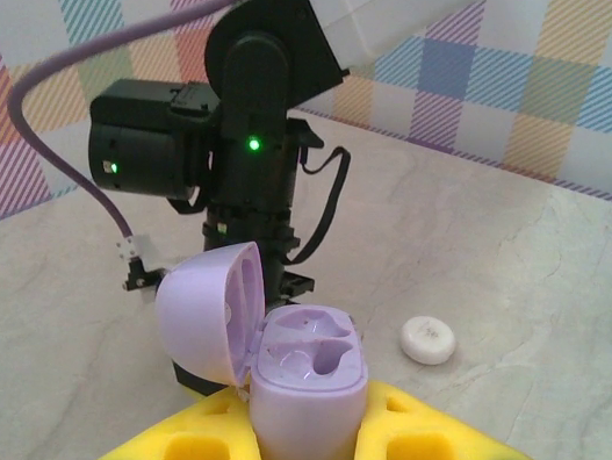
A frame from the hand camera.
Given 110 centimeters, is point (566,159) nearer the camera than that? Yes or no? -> Yes.
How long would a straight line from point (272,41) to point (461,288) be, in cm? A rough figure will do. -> About 36 centimeters.
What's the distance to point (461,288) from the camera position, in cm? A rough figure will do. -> About 49 centimeters.
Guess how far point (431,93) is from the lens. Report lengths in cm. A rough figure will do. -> About 81 centimeters.
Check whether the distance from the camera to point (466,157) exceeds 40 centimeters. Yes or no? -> Yes.
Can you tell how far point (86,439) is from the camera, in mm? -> About 333 millimeters.
